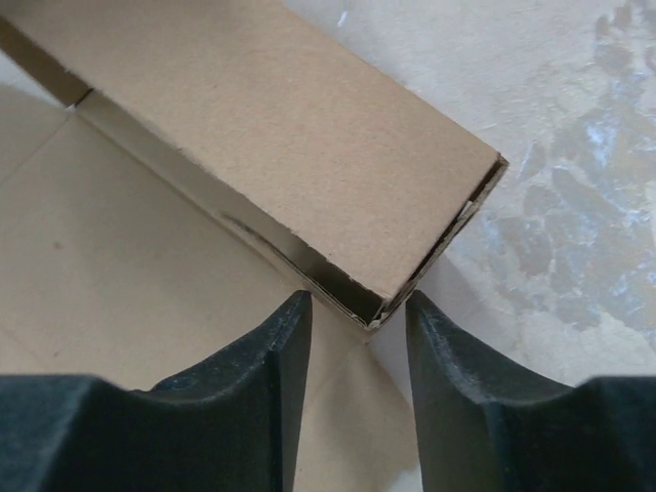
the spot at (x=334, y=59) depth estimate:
11 cm
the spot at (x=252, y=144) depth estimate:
11 cm
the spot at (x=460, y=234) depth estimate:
20 cm
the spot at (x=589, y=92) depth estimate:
21 cm
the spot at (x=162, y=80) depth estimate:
11 cm
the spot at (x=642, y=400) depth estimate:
3 cm
